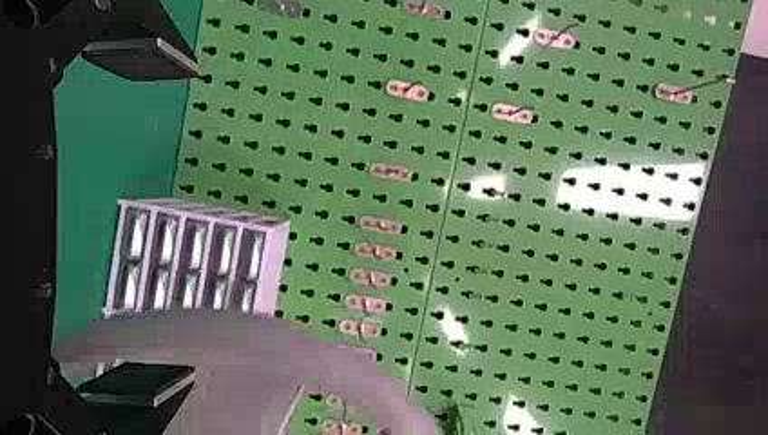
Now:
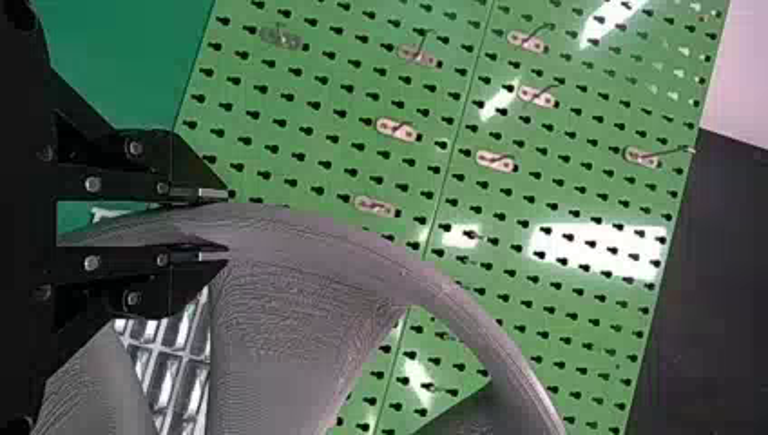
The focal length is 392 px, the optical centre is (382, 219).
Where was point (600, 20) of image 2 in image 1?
out of view
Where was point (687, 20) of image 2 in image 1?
out of view
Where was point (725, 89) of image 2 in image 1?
out of view
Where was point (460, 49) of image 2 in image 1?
out of view
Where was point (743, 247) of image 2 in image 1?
out of view
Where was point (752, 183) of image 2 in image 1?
out of view
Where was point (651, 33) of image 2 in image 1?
out of view
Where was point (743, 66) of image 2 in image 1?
out of view
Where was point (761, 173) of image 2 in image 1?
out of view
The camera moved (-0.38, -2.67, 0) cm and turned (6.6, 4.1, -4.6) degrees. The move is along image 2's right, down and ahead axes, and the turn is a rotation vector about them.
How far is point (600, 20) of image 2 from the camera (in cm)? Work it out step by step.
In image 1: out of view, so can't triangulate
Depth by eye: about 78.5 cm
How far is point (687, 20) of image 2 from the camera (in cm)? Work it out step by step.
In image 1: out of view, so can't triangulate
Depth by eye: about 80.8 cm
